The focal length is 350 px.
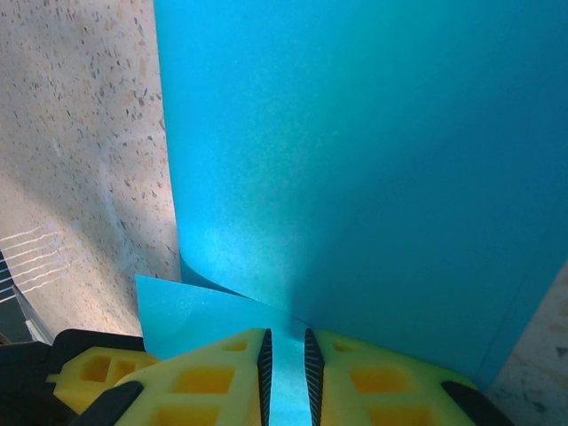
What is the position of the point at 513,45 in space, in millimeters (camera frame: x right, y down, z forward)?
(30, -22, 45)

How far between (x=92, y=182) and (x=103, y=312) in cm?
11.5

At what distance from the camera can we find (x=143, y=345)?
14.8 cm

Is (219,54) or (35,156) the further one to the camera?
(35,156)

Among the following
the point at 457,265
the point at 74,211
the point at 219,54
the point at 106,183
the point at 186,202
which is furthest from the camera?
the point at 74,211

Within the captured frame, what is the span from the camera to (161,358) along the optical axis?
13.4 cm

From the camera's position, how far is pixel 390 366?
0.068 m

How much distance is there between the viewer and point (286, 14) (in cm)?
6.6

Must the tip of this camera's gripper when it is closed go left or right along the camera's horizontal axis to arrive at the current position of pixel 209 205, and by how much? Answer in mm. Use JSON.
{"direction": "left", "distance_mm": 24}

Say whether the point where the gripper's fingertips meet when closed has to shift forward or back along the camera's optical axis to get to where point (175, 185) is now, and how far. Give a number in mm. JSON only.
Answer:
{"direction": "forward", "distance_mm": 21}

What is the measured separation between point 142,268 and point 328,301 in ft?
0.356

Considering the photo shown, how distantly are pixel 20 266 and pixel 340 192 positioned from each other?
21.13 inches

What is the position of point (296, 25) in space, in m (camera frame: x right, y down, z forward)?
(0.002, -0.036, 0.065)

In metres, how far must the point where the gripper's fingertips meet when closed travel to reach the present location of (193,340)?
0.046

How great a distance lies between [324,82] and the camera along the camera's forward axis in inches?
2.55

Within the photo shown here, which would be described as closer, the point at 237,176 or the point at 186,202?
the point at 237,176

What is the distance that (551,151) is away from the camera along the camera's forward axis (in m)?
0.046

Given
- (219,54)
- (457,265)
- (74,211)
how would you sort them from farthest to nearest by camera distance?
(74,211)
(219,54)
(457,265)

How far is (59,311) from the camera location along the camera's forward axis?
14.32 inches

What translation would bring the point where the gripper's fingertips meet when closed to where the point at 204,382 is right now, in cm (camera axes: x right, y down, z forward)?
(-1.8, -0.1, -2.3)

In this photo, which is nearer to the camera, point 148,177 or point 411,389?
point 411,389

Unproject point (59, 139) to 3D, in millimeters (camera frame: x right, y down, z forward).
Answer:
(-119, -40, 181)

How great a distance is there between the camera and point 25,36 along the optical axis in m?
0.164

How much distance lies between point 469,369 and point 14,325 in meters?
0.821

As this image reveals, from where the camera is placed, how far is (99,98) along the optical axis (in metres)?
0.132

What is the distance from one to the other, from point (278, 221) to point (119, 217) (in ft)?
0.343

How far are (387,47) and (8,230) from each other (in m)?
0.521
